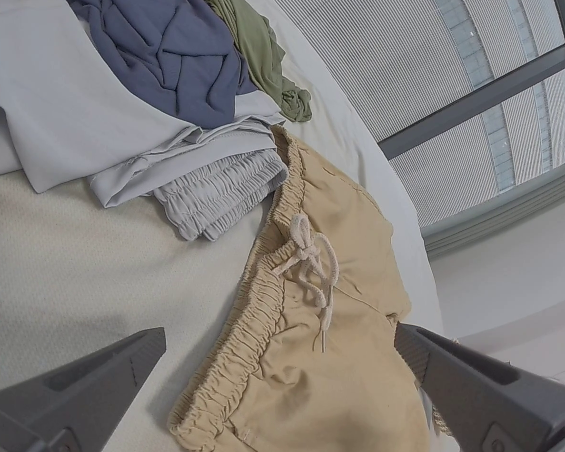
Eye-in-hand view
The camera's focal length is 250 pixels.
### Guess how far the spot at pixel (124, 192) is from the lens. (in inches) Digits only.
4.8

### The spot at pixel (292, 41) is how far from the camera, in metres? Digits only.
0.664

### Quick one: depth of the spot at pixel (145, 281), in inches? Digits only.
5.1

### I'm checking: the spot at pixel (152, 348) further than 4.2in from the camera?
no

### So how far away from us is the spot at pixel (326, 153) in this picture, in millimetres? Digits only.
456

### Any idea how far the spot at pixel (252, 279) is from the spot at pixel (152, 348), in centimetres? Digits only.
11.3

